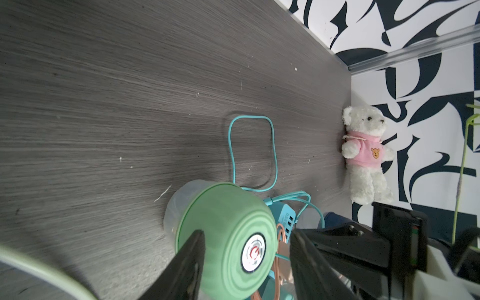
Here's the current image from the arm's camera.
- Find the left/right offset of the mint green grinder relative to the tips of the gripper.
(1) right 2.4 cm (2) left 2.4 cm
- 2
